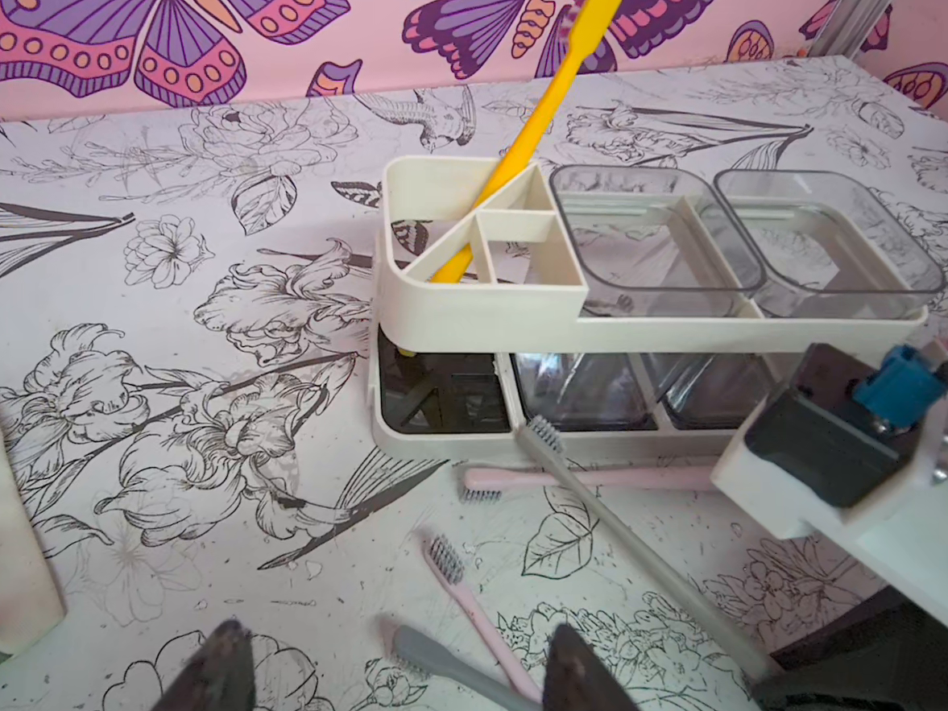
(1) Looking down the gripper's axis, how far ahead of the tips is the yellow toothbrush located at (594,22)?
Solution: 17.4 cm.
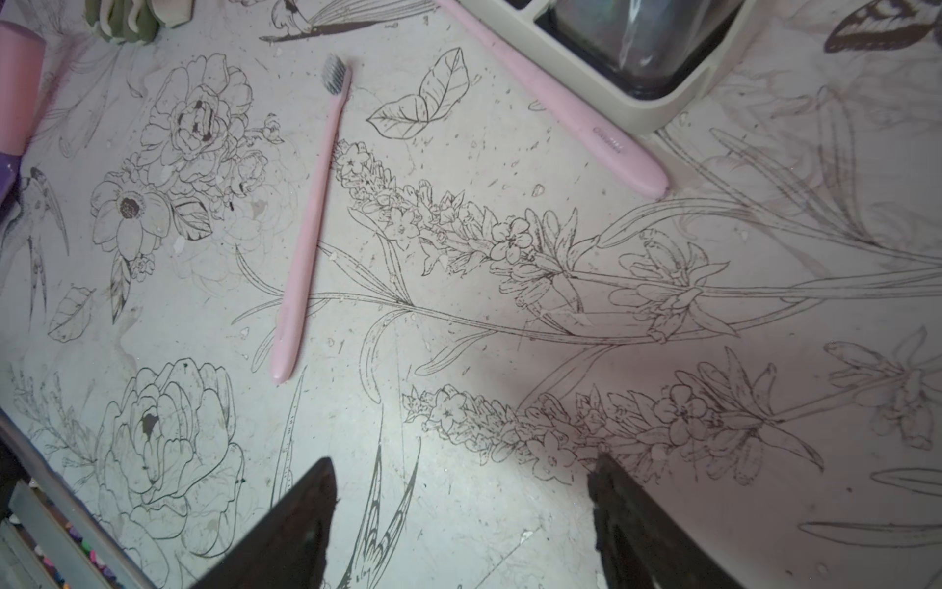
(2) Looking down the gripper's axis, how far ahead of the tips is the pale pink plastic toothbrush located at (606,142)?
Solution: 10.0 cm.
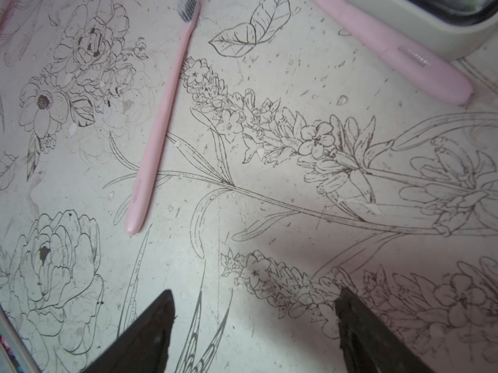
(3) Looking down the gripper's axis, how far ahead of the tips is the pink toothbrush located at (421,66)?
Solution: 6.7 cm.
